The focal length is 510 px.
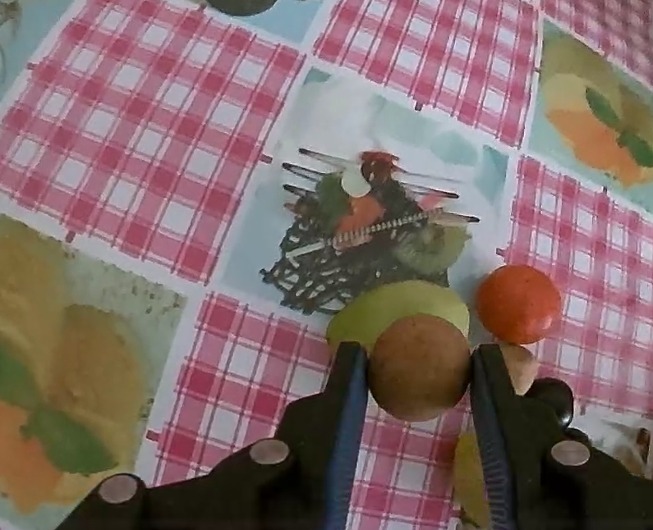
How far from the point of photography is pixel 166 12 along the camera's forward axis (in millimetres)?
221

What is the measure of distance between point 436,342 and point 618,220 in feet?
0.688

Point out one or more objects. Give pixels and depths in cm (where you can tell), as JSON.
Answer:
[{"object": "green fruit", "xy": [399, 307]}, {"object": "orange tangerine", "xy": [519, 305], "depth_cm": 19.6}, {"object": "round brown fruit", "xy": [421, 369], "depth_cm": 10.8}]

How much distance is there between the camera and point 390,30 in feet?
0.817

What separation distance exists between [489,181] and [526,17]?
0.135m

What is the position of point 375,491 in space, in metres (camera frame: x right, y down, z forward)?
(0.017, 0.092, 0.189)

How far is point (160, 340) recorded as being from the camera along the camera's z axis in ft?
0.612

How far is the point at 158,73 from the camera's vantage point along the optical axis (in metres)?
0.213

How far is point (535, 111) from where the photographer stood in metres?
0.260

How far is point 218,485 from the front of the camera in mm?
73

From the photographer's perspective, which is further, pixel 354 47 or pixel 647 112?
pixel 647 112

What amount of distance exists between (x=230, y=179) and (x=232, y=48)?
0.069 metres

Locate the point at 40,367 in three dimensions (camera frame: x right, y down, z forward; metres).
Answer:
(-0.112, 0.041, 0.171)

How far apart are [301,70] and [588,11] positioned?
24.4 centimetres

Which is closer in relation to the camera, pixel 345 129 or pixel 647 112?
pixel 345 129

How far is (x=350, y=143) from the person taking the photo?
22.8cm

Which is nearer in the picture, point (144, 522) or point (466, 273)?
point (144, 522)

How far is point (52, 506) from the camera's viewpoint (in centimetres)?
15.7
